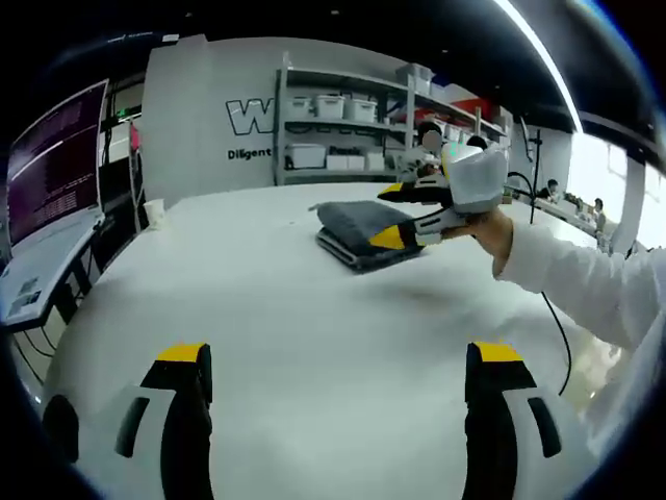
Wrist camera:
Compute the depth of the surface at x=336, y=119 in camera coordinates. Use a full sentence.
The camera depth at the surface at x=336, y=119 is 194.9 cm.
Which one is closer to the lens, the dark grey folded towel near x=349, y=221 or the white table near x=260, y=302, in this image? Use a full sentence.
When the dark grey folded towel near x=349, y=221 and the white table near x=260, y=302 are compared by distance to the camera, the closer is the white table.
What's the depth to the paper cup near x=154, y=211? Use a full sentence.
The range from the camera to the paper cup near x=154, y=211 is 48.3 cm.
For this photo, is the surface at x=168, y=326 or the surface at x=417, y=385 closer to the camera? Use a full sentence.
Checking the surface at x=168, y=326 against the surface at x=417, y=385, the one with less depth is the surface at x=417, y=385.
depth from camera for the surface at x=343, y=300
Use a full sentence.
From where the picture was taken, the surface at x=343, y=300 is about 28.6 cm away.
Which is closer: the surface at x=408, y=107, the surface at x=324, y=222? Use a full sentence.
Weighing the surface at x=408, y=107 against the surface at x=324, y=222 for camera distance, the nearer is the surface at x=324, y=222.
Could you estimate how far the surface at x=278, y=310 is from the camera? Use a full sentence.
The surface at x=278, y=310 is at a depth of 26.2 cm.
